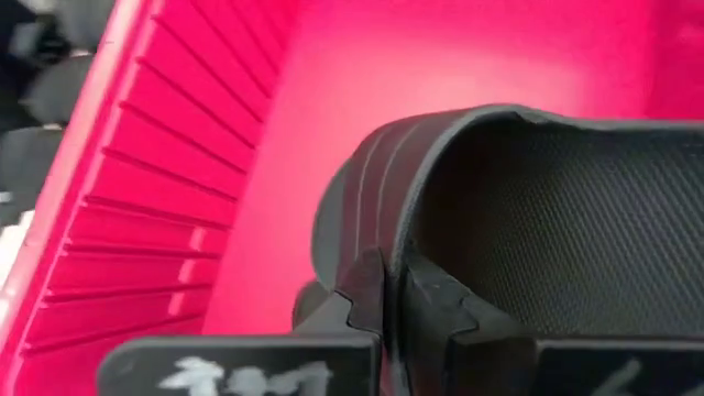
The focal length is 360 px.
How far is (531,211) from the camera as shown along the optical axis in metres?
0.155

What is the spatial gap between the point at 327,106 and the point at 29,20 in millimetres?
407

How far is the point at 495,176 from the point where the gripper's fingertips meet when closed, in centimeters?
7.5

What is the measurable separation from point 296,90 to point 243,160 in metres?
0.108

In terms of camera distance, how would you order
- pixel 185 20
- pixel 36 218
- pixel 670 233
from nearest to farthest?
1. pixel 670 233
2. pixel 36 218
3. pixel 185 20

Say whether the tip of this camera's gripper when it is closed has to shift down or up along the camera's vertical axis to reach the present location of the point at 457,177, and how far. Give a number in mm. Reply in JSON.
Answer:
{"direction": "up", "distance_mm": 28}

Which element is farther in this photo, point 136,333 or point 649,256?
point 136,333

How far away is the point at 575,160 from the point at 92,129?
256mm

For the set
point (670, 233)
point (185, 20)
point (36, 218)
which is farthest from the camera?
point (185, 20)

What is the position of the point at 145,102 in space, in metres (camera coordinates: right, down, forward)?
(-0.140, -0.065, 0.237)

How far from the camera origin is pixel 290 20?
42.1cm

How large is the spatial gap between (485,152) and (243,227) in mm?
306

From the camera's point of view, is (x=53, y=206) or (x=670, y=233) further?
(x=53, y=206)

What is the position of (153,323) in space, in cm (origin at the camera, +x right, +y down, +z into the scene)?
(-16.8, 10.4, 29.6)

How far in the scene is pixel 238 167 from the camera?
376mm

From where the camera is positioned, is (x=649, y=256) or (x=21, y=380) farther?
(x=21, y=380)

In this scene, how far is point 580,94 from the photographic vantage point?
36.6cm

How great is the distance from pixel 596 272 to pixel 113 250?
27.9 cm

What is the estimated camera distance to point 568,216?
152 mm

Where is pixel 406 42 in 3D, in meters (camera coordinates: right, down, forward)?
(0.062, -0.185, 0.415)

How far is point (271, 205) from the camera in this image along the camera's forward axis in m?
0.398

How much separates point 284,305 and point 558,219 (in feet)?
0.941

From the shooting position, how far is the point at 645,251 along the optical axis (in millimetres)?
145

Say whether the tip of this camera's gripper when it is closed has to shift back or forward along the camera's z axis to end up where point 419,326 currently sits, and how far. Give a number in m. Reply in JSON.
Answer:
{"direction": "back", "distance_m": 0.035}

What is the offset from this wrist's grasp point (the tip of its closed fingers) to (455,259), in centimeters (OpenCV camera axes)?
(3.5, 0.8, 5.0)

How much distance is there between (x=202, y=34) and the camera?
27.9 centimetres

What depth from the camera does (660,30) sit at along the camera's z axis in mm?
349
